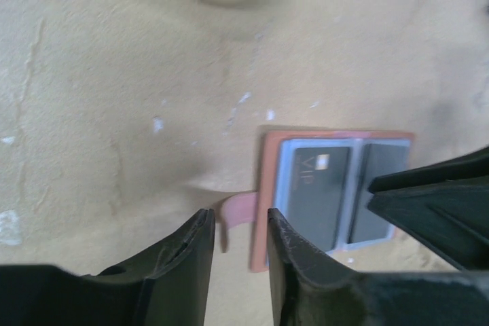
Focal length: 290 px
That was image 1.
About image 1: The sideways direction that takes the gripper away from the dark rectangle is left.
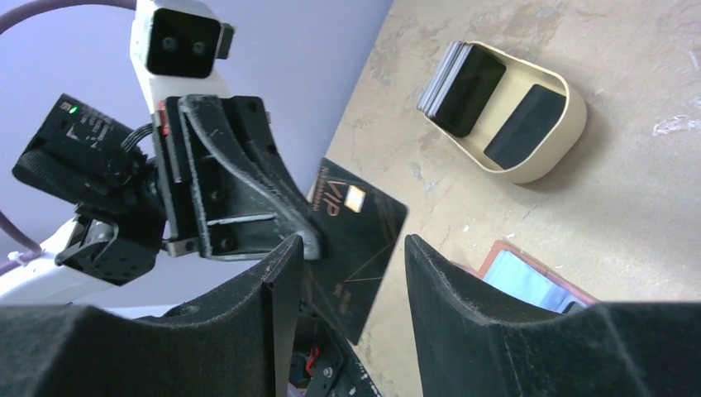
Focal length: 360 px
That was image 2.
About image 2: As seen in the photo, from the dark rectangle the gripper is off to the left.
